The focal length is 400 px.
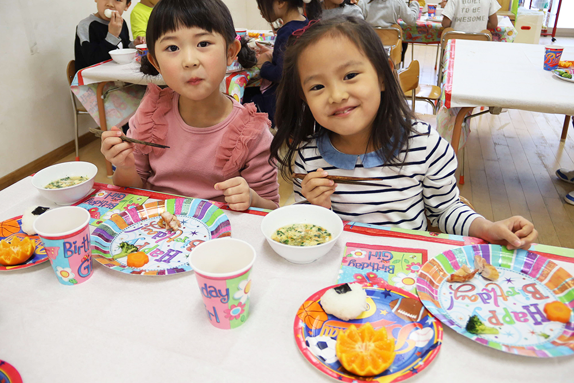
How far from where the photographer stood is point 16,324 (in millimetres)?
705

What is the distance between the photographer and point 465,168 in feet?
10.4

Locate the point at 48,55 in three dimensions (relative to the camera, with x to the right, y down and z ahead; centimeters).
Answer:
(-188, -107, 318)

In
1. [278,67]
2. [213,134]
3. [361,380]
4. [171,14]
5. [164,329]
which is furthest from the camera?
[278,67]

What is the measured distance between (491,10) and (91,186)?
14.5ft

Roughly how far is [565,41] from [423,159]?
803 cm

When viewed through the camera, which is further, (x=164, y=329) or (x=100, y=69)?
(x=100, y=69)

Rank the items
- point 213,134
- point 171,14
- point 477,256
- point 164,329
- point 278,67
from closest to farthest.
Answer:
point 164,329 → point 477,256 → point 171,14 → point 213,134 → point 278,67

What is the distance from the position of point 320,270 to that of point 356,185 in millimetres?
429

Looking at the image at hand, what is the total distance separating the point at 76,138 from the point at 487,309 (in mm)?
3285

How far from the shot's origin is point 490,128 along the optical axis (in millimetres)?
3959

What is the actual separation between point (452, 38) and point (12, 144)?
3.60 meters

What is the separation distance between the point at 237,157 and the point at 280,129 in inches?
6.4

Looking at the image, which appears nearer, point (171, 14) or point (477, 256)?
point (477, 256)

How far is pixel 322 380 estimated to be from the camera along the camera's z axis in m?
0.60

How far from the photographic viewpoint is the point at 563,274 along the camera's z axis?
2.45ft

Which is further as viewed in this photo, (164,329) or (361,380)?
(164,329)

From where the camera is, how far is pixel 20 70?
2943 millimetres

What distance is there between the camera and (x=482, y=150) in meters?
3.51

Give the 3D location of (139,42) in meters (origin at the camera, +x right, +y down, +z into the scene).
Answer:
(-1.09, -1.10, 2.99)

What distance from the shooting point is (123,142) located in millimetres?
1116

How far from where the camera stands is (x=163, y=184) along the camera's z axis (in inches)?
54.2

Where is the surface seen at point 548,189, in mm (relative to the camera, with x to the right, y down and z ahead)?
(1852, -16, 2859)
